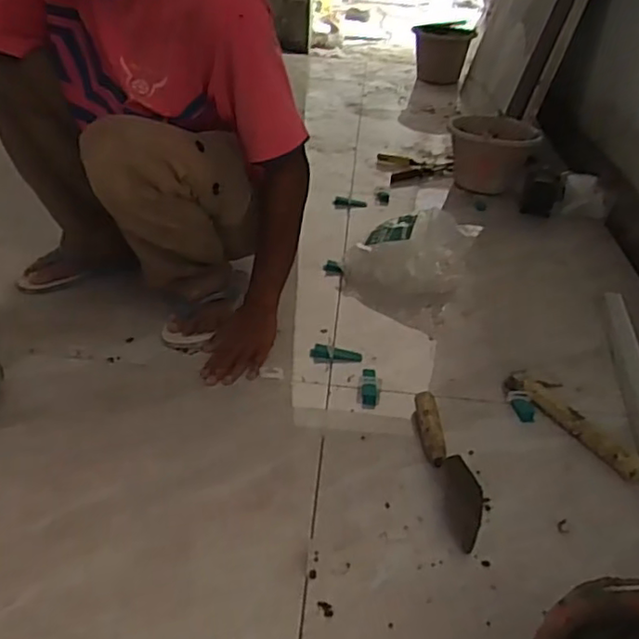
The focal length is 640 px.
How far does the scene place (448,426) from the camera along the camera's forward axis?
1012 millimetres

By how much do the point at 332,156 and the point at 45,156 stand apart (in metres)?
0.961

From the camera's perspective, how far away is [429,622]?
2.328 ft

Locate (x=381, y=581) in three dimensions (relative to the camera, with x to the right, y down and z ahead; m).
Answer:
(0.072, 0.308, 0.752)

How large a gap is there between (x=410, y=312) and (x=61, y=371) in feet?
2.170

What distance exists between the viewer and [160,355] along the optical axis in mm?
1055

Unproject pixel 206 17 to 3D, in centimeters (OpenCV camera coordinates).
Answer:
(-14.9, -40.0, 84.8)

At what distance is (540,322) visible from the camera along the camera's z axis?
1422mm

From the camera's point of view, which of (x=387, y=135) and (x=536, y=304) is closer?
(x=536, y=304)

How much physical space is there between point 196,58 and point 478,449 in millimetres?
680

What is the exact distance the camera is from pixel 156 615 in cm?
69.6

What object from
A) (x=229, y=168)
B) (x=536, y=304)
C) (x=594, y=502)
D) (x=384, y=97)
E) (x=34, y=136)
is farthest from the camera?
(x=384, y=97)

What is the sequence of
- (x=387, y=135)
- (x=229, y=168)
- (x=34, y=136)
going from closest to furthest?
(x=229, y=168) → (x=34, y=136) → (x=387, y=135)

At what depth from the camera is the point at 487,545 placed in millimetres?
794

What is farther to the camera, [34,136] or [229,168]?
[34,136]

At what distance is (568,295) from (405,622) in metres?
0.991

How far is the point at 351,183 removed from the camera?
1730 mm

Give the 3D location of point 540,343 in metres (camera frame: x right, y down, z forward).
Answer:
(0.453, 0.049, 1.319)

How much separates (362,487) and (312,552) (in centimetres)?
12.5

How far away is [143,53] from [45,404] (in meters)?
0.528

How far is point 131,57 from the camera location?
91.4 centimetres

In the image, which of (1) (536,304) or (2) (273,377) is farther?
(1) (536,304)

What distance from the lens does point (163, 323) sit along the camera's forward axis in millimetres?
1102
